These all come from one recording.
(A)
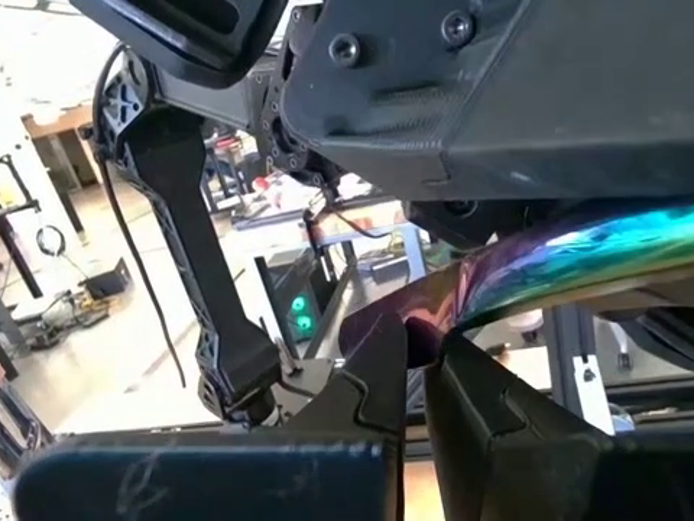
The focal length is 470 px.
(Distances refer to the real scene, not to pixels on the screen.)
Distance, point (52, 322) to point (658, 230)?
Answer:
12.9 feet
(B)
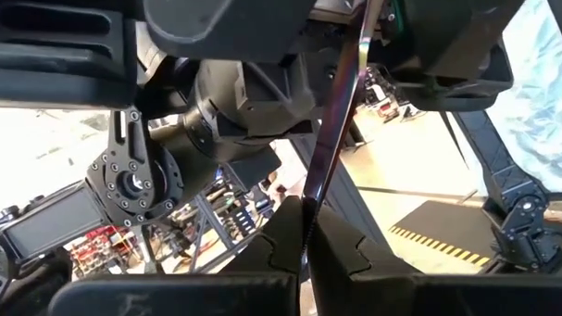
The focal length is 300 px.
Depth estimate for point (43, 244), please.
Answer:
0.9 feet
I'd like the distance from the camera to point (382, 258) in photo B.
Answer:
0.2 feet
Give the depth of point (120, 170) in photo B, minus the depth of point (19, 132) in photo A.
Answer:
-11.0 feet
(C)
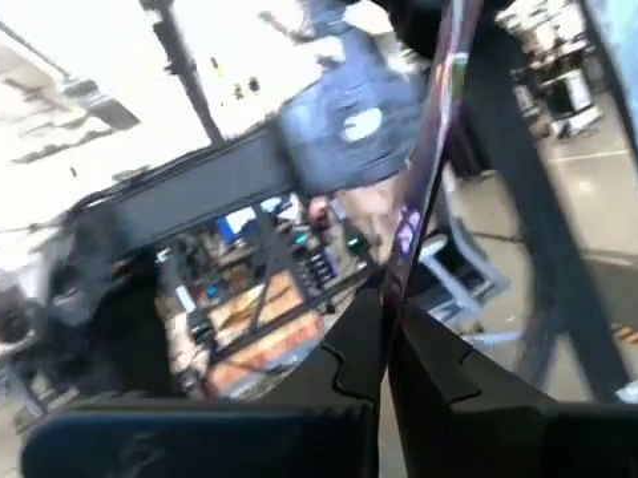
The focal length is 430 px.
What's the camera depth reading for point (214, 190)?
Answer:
0.8 feet
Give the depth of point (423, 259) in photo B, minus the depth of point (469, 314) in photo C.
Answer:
1.3 feet
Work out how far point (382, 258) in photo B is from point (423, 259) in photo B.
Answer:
7.7 feet
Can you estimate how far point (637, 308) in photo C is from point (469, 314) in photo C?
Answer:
3.3 feet
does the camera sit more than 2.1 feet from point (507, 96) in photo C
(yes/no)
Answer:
no
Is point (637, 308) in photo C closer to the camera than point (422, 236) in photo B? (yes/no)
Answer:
yes
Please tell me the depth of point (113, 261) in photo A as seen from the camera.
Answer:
12.6 feet
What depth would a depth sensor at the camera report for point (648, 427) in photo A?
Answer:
1.4 feet
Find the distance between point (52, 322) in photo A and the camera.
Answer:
11.0 feet
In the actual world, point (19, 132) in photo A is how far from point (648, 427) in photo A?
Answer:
14.0 feet
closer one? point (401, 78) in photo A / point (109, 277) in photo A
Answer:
point (401, 78) in photo A
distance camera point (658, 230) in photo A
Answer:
0.2 feet
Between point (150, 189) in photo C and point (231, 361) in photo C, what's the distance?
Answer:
4.4 feet
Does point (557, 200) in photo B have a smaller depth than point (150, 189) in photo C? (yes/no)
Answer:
no
